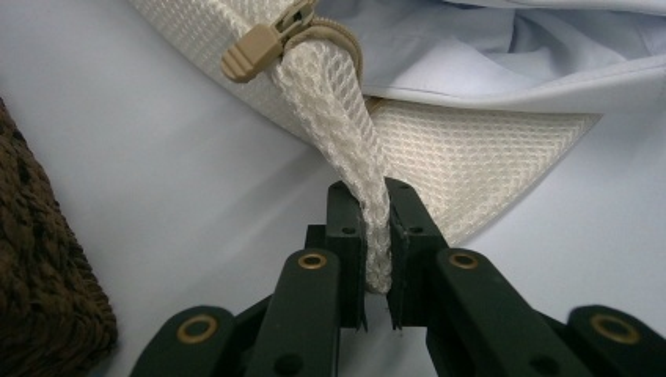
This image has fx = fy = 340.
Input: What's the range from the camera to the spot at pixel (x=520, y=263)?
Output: About 11.1 cm.
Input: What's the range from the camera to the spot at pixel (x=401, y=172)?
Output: About 11.0 cm.
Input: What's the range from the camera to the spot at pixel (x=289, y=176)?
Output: About 12.1 cm.
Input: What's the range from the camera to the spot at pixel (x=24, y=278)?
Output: About 6.5 cm.
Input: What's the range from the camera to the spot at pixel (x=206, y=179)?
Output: About 11.9 cm.
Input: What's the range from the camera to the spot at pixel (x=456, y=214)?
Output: About 10.2 cm.
